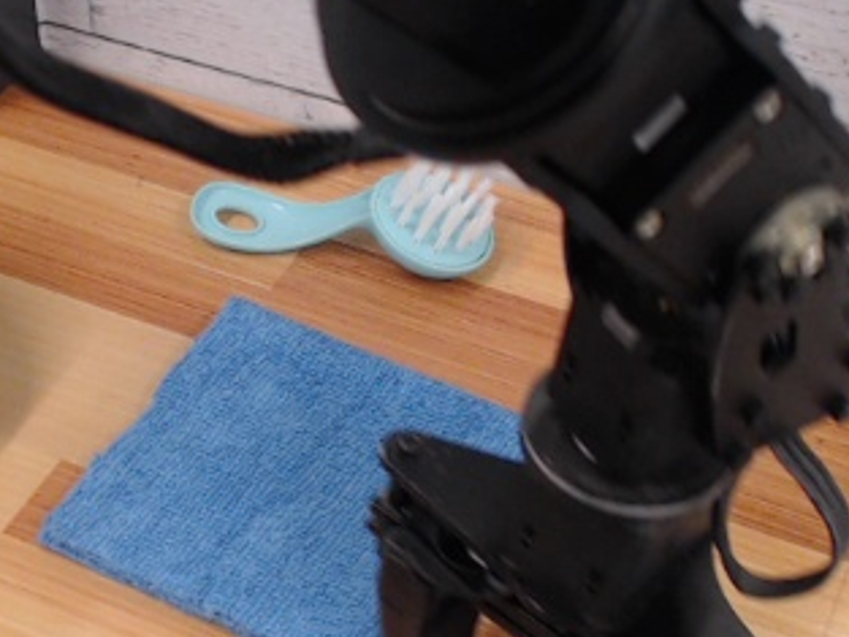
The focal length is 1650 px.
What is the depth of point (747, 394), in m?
0.273
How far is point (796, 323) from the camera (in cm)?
26.4
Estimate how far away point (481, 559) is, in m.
0.365
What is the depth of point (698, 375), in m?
0.277
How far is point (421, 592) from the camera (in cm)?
36.3
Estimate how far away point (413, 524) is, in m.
0.365
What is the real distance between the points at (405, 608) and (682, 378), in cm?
11.6
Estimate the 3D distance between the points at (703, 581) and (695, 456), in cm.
5.3
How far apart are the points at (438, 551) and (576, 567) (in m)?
0.044
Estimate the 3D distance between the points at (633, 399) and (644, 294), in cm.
1.8
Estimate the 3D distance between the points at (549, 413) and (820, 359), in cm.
5.2
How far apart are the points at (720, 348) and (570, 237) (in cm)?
4.0
